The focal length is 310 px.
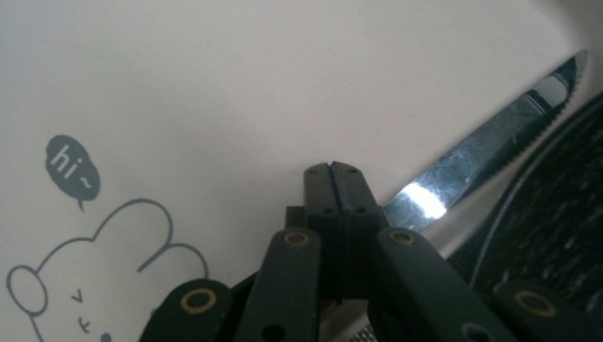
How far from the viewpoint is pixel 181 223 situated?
0.121 metres

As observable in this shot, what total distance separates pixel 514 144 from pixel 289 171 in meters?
0.080

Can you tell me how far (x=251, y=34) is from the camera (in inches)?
4.92

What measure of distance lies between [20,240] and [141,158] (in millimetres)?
62

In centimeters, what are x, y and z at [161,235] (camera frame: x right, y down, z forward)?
(-5.5, 2.6, 12.2)

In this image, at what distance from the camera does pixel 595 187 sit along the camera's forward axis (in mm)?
89

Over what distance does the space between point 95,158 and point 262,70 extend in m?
0.078

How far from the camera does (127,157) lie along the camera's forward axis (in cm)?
12.7

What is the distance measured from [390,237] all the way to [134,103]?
115mm

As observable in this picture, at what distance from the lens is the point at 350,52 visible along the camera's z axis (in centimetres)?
11.9

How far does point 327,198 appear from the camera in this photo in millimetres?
82

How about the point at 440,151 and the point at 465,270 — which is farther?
the point at 440,151

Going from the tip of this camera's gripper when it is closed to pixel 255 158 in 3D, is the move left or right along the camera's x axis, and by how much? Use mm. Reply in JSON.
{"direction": "left", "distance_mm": 27}

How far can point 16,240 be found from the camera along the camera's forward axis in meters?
0.128

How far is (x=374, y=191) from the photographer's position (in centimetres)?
11.3

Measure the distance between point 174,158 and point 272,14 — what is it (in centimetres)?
7.0

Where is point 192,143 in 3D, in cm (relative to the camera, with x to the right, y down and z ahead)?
(-4.3, -1.1, 12.4)

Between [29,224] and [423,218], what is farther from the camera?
[29,224]

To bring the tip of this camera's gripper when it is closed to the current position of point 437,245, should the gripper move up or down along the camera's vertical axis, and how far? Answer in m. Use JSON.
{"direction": "down", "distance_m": 0.018}

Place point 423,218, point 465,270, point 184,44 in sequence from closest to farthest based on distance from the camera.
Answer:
point 465,270 < point 423,218 < point 184,44

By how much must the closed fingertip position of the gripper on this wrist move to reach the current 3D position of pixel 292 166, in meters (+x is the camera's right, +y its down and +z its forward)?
(-0.012, -0.008, 0.006)

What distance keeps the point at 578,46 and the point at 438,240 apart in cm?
8.2

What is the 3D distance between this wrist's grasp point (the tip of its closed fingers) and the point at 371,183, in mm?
17

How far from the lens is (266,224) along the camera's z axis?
4.62 inches

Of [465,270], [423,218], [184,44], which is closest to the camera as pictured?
[465,270]

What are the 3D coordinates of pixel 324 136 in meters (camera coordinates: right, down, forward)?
(0.009, -0.013, 0.117)

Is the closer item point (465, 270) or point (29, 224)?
point (465, 270)
